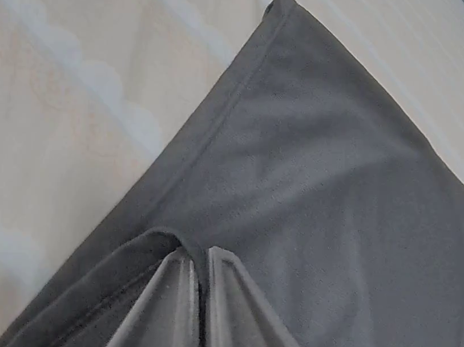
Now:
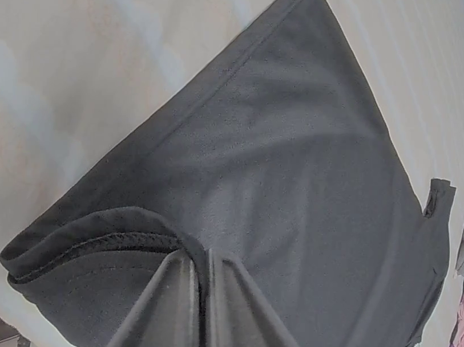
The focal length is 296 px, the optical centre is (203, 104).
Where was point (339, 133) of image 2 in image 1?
[376, 162]
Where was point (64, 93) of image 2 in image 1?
[10, 181]
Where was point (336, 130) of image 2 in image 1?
[371, 159]
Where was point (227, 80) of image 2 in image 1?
[218, 131]
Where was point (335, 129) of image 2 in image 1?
[370, 158]
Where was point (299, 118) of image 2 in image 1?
[322, 156]
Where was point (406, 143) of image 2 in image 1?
[452, 151]
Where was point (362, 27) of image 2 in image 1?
[363, 40]
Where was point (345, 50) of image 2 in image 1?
[353, 67]
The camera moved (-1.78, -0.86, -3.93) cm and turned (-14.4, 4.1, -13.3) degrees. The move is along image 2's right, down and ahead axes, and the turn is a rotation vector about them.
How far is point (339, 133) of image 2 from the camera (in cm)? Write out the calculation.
Same point in image 1: (376, 162)
Lens distortion: too large to triangulate
Estimated depth ≈ 25.3 cm
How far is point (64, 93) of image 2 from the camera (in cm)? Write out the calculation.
Same point in image 1: (10, 181)
Lens distortion: too large to triangulate
Estimated depth ≈ 13.9 cm
